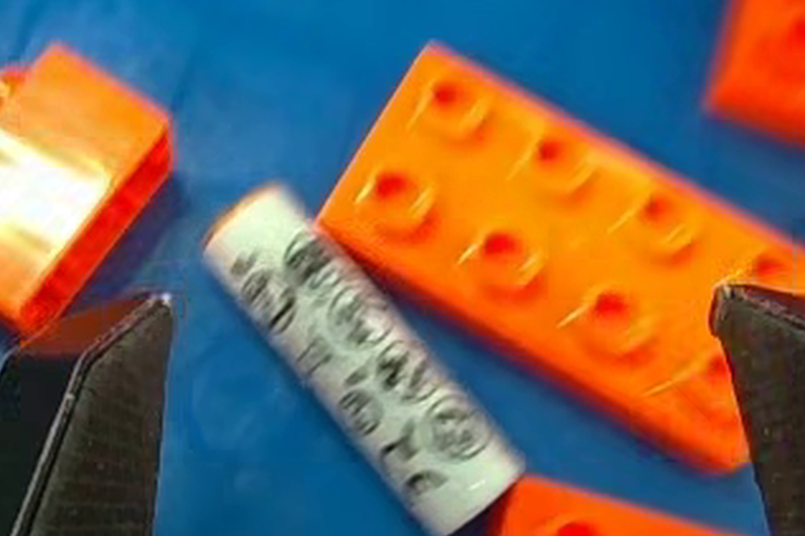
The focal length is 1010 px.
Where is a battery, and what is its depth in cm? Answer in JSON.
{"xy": [361, 361], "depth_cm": 12.1}
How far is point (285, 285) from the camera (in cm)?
12.4
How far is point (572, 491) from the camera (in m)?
0.117
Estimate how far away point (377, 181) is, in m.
0.131
